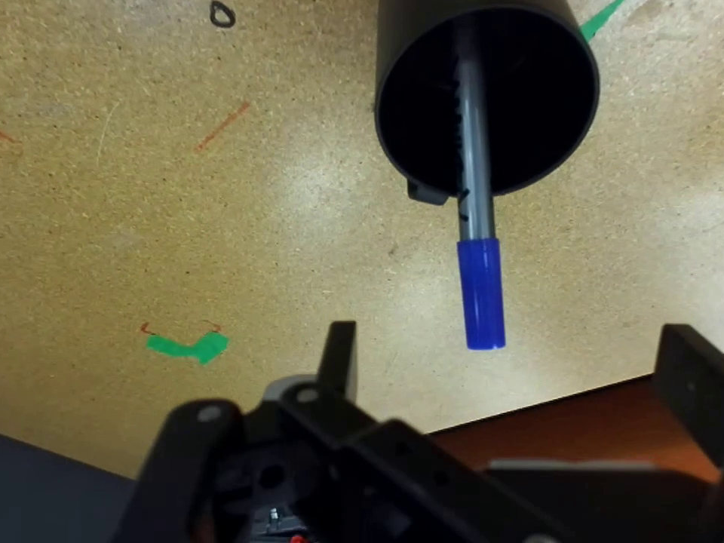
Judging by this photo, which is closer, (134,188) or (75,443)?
(134,188)

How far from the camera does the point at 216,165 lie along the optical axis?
0.377 m

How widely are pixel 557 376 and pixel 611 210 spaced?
0.788ft

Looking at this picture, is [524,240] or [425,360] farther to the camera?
[425,360]

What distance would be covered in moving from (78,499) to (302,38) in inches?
29.17

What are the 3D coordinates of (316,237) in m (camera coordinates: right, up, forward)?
(-0.034, 0.025, 0.422)

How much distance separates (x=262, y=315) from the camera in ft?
1.650

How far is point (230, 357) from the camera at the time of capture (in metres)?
0.559

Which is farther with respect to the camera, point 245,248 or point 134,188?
point 245,248

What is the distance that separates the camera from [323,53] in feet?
1.022

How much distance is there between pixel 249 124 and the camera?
350mm

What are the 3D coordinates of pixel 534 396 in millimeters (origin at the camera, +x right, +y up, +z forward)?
(192, -139, 601)

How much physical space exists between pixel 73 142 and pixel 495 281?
0.965 ft

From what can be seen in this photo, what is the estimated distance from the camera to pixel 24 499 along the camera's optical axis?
74.1 cm

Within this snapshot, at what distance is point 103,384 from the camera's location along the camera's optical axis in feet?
2.020

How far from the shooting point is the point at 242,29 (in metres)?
0.304

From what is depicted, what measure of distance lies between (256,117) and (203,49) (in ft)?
0.158

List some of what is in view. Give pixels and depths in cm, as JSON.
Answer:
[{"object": "pen", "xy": [483, 295], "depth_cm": 21.4}]
